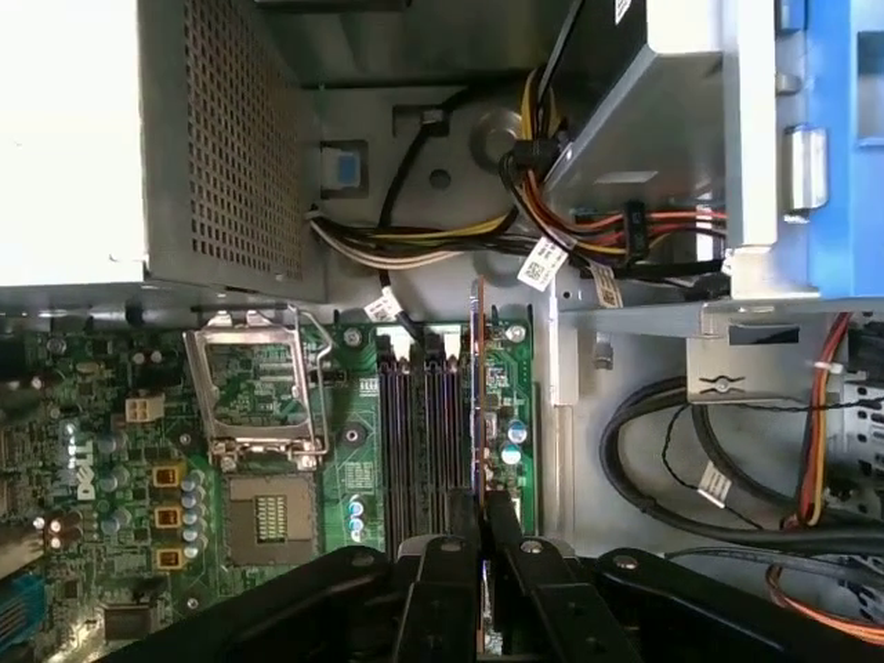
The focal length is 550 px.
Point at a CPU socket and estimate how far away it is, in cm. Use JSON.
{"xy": [270, 518], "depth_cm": 24.2}
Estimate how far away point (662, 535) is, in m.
0.256
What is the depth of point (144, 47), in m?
0.098
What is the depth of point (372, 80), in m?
0.246
